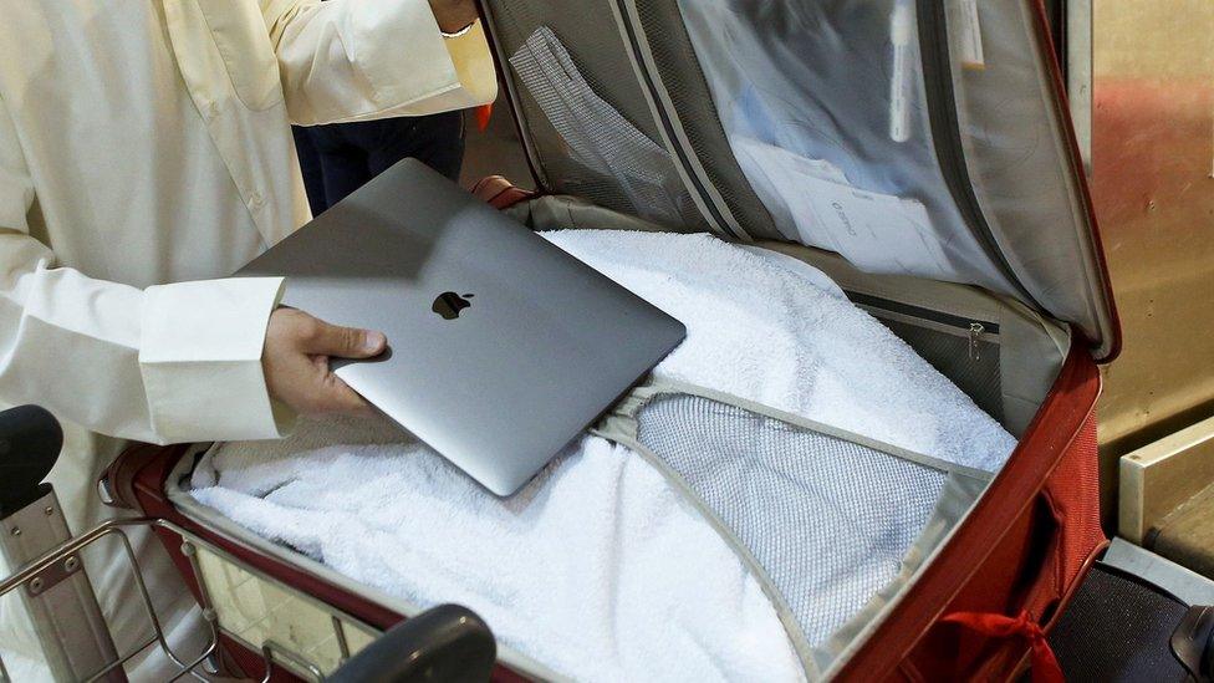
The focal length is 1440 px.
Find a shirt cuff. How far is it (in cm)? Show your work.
Position in the image: (210, 360)
Opposite edges: (204, 280), (217, 439)
Size in the image = sqrt((217 - 204)**2 + (439 - 280)**2) = 160 px
Physical size ~ 12.7 cm
Depth = focal length * physical size / size in the image = 1440 * 12.7 / 160 = 114.3 cm
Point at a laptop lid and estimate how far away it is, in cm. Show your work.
Position in the image: (469, 320)
Opposite edges: (297, 230), (611, 402)
Size in the image = sqrt((611 - 297)**2 + (402 - 230)**2) = 358 px
Physical size ~ 30.1 cm
Depth = focal length * physical size / size in the image = 1440 * 30.1 / 358 = 121.1 cm
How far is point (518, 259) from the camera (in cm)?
127.9
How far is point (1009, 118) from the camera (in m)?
0.999
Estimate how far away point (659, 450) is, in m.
1.103
